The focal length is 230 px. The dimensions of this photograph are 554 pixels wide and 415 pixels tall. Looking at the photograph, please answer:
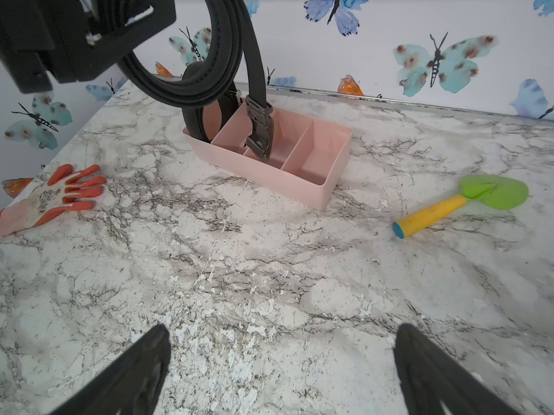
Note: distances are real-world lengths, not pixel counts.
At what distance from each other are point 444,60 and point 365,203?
0.947ft

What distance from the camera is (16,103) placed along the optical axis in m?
0.532

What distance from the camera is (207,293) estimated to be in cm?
35.2

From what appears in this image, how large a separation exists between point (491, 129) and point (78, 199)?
0.798 meters

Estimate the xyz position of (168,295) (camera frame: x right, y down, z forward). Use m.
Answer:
(-0.169, 0.128, 0.361)

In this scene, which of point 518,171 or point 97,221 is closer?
point 518,171

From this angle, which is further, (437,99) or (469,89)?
(437,99)

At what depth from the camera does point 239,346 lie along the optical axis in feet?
1.025

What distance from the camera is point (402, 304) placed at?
0.306 metres

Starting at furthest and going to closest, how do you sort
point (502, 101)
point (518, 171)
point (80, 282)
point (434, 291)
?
point (502, 101) → point (80, 282) → point (518, 171) → point (434, 291)

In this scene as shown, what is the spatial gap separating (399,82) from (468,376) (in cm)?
53.1

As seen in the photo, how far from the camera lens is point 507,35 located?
1.192ft

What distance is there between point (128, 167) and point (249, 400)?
0.480 m

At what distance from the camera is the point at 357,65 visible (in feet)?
1.574

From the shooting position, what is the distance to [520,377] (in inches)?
10.05

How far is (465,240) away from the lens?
331 mm

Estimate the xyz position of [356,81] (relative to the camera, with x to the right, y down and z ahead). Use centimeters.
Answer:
(17.2, -25.5, 50.4)

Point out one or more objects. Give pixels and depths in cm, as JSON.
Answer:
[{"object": "storage roll", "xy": [319, 168], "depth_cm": 42.5}]
